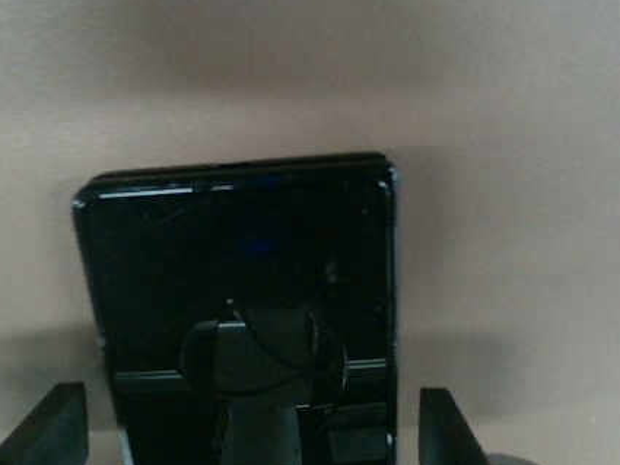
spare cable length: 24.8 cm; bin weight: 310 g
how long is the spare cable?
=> 24.8 cm
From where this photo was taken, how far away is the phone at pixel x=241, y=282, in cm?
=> 13 cm
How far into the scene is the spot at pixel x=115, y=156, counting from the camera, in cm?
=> 13 cm
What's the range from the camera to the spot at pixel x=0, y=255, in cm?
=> 13 cm
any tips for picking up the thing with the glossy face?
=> grip it gently by its sides
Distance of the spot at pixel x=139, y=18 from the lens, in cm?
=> 11 cm
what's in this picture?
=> a shiny black rectangular object, maybe a phone, lies on a plain pale surface with dark gripper fingers at the bottom edge.
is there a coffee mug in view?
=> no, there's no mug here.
